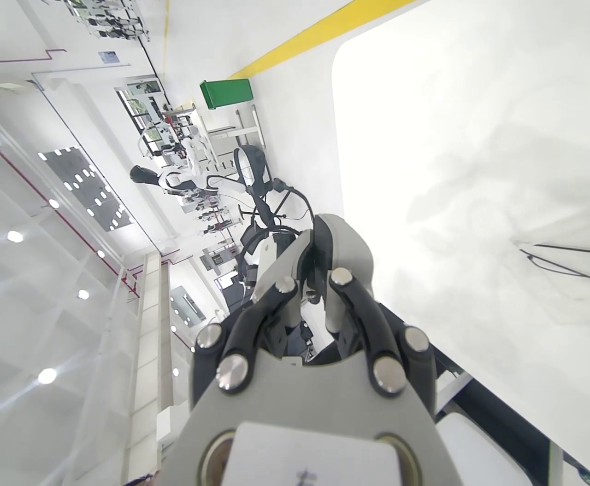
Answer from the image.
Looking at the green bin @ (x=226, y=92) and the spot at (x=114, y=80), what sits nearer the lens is the green bin @ (x=226, y=92).
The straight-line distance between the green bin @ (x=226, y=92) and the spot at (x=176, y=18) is 3.0 meters.
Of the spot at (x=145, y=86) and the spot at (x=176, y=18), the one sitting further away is the spot at (x=145, y=86).
